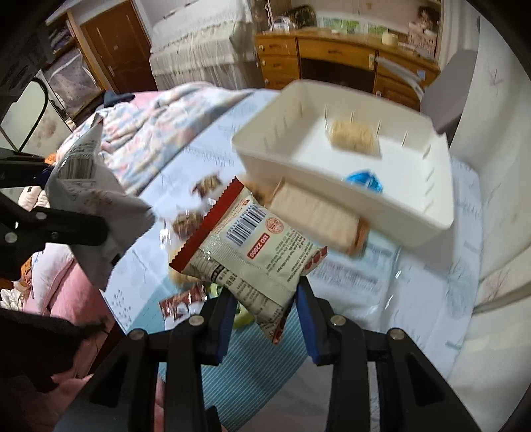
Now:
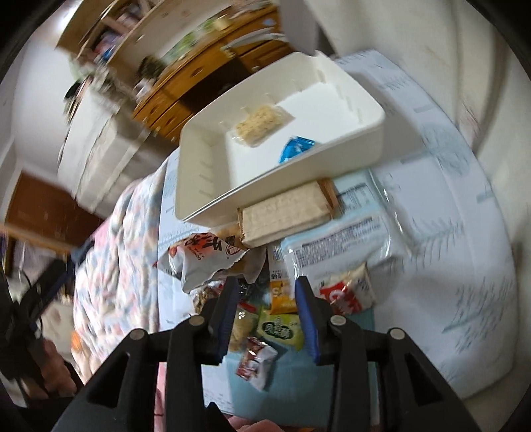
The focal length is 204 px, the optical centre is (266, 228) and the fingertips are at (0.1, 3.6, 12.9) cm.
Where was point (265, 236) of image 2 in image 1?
[288, 218]
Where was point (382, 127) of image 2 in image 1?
[439, 232]
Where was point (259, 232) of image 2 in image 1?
[286, 211]
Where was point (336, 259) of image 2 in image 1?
[328, 286]
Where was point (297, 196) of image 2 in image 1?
[337, 214]
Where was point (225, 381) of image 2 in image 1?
[144, 301]
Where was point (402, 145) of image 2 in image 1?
[435, 255]
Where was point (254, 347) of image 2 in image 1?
[195, 295]
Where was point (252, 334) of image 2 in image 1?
[203, 284]
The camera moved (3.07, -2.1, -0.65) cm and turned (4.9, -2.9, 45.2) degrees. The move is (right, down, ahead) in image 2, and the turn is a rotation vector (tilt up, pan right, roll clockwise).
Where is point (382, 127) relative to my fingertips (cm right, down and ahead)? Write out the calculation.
In image 1: (439, 232)
Lens distortion: too large to triangulate
Depth by eye: about 16.0 cm
Right of the camera: about 11.5 cm
Down from the camera: about -10.0 cm
From the fingertips = (right, down, depth) - fingertips = (11.5, -10.0, 16.0) - (0.1, 3.6, 12.9) = (11.4, -13.6, 3.1) cm
If I closed now, would that point be between the fingertips? no
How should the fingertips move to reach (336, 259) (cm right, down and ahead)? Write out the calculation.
In image 1: (328, 286)
Lens distortion: small
With the camera's turn undone = (328, 286) rotated by (-4.9, 2.9, -45.2) degrees = (370, 237)
Parallax in x = 370 - 336 = 34 px
Pixels from centre = 370 - 266 = 104 px
Depth = (focal length * move right - pixels from centre * move ahead) / parallax = (204 * 3.07 - 104 * (-0.65)) / 34 = (626.28 - (-67.6)) / 34 = 693.88 / 34 = 20.4 cm
Right of the camera: about 7.4 cm
Down from the camera: about 3.2 cm
From the fingertips = (right, down, depth) - fingertips = (7.4, 3.2, 20.4) - (0.1, 3.6, 12.9) = (7.3, -0.4, 7.5) cm
If I closed now, would that point be between the fingertips? no
